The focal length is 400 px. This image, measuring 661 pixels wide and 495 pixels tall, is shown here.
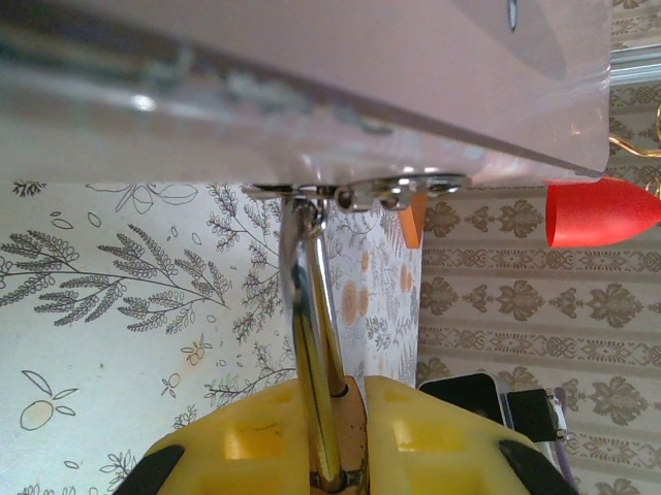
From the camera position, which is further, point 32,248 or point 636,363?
point 636,363

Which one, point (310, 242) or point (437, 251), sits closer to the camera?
point (310, 242)

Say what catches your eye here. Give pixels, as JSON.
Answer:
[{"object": "shackle", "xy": [308, 309]}]

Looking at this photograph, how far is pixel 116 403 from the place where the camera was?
0.135 metres

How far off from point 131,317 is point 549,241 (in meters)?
0.452

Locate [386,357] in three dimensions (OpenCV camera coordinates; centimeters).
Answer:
(6.2, 12.9, 47.3)

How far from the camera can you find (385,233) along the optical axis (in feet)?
1.509

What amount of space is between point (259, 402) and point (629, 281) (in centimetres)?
71.8

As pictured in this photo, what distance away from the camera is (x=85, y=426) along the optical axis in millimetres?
125

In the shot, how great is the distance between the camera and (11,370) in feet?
0.346

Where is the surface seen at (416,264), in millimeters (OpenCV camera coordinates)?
(131, 26, 640)

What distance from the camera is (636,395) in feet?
1.924

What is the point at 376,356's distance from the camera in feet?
1.425

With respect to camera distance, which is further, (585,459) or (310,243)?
(585,459)

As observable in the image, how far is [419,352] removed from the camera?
0.706m

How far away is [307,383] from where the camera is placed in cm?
7.1

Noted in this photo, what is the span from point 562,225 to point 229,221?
0.390 meters
